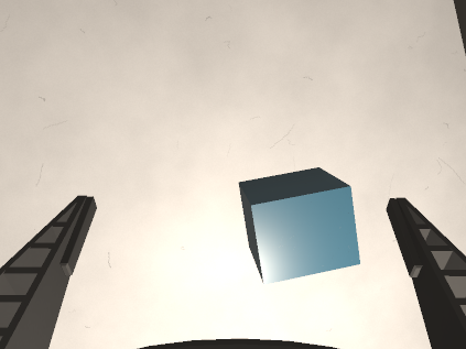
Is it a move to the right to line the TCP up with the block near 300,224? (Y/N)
Y.

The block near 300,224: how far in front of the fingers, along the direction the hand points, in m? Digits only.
0.058

